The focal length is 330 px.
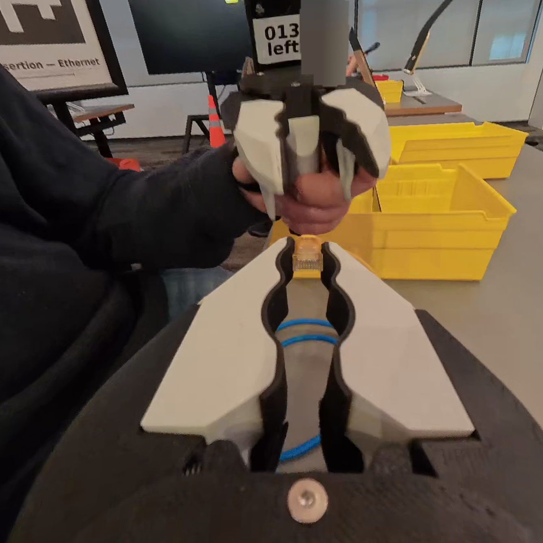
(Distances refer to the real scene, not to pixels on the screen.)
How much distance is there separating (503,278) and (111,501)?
49.4cm

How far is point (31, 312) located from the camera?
28.4 cm

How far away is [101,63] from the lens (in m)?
0.712

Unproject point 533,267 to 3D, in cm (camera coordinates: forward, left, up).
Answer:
(42.4, -37.1, 0.6)

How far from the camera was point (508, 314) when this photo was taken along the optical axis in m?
0.353

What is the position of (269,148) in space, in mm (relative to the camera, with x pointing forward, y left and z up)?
(160, -1, 59)

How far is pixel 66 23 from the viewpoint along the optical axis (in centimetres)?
65.8

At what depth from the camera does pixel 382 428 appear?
6.3cm

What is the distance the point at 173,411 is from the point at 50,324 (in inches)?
11.00

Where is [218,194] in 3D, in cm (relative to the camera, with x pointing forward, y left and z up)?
(32.6, 4.8, 7.4)

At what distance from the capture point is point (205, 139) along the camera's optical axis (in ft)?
15.454

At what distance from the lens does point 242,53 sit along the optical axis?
3.337 m

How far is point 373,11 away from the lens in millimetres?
4040

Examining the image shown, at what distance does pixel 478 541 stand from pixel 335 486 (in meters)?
0.021

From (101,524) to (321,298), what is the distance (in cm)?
38.5

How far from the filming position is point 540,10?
12.096ft
